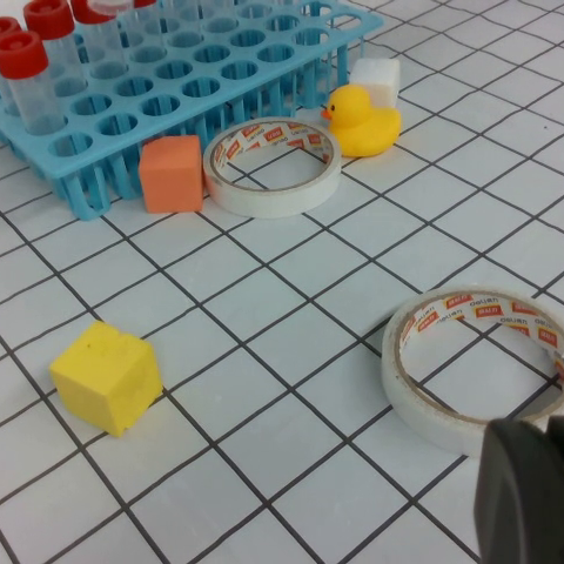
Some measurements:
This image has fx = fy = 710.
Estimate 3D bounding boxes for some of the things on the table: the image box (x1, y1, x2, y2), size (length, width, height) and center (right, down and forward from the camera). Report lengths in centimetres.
yellow cube: [49, 322, 162, 437], [3.5, 3.5, 3.5], [-8.1, 4.9, 33.4] cm

